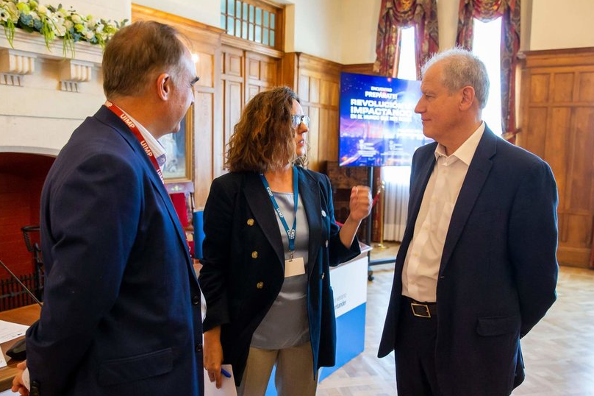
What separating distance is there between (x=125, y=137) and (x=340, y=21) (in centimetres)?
825

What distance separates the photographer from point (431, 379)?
1.67 metres

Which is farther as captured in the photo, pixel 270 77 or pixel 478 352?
pixel 270 77

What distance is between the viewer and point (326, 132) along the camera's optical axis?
8617mm

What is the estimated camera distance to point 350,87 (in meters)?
6.37

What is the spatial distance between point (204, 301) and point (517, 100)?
6809 mm

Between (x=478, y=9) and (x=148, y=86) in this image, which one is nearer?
(x=148, y=86)

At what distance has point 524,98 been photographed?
7.27 meters

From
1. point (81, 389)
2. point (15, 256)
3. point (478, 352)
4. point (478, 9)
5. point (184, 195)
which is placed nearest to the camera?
point (81, 389)

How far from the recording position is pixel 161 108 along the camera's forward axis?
1.19 metres

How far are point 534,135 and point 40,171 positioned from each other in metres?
6.14

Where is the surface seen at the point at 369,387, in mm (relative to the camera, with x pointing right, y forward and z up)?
(460, 3268, -1204)

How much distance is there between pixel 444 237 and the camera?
1625 mm

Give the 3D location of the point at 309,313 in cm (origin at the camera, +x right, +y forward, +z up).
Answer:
(4, 172, -39)

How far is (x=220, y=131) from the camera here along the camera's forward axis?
21.7 feet

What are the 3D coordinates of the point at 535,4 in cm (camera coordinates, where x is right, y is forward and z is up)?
(316, 706, 255)

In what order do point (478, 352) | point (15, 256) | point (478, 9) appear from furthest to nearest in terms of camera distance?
point (478, 9)
point (15, 256)
point (478, 352)

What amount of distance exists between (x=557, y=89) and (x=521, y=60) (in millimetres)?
679

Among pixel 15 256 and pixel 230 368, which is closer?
pixel 230 368

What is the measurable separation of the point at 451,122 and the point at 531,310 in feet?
2.06

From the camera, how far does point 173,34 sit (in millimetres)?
1193

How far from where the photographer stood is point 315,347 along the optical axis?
68.3 inches

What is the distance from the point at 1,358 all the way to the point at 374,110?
5496 mm
